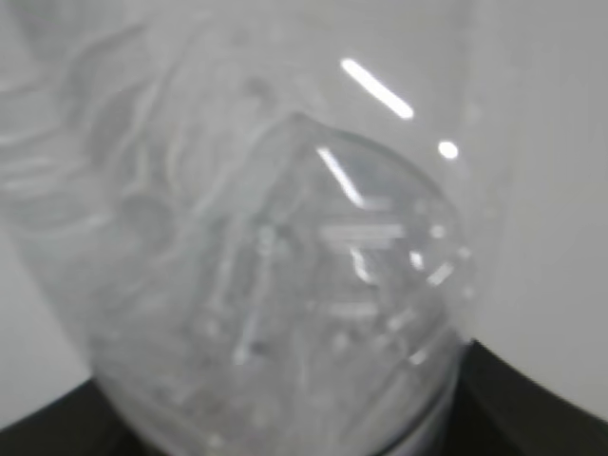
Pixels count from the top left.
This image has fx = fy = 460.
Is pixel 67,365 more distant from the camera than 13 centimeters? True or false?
True
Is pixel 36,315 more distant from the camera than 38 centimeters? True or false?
False
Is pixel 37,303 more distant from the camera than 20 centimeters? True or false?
True
